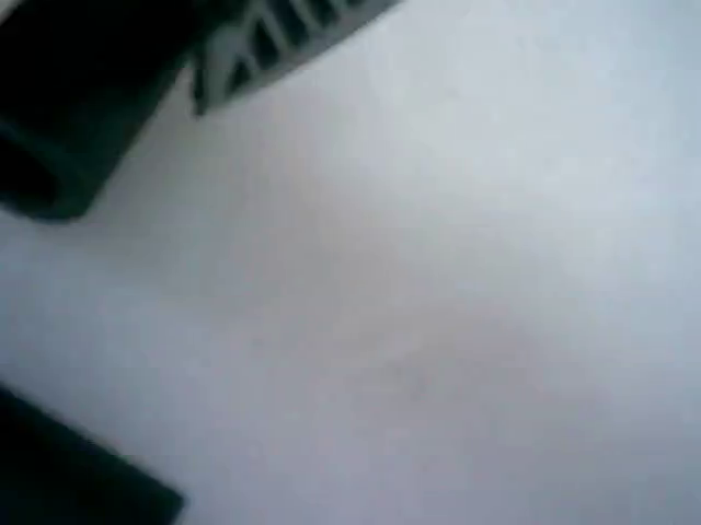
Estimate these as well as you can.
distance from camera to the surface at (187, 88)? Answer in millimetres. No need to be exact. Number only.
138
